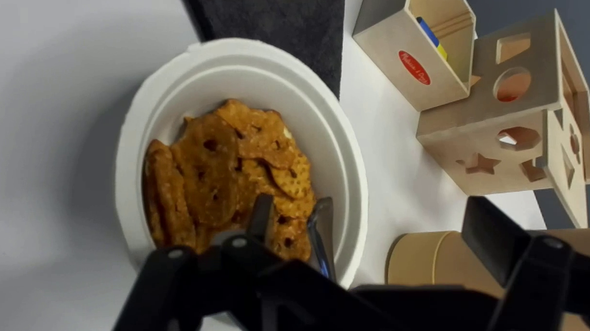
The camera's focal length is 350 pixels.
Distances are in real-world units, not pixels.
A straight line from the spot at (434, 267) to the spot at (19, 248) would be 278 millimeters long.
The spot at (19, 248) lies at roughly 159 millimeters from the camera.
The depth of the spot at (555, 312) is 78 millimeters.
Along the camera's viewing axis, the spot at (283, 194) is 215 millimeters out.
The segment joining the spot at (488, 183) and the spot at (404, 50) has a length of 207 millimeters.
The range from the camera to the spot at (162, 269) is 100 millimeters.
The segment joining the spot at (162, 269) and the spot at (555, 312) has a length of 98 millimeters.
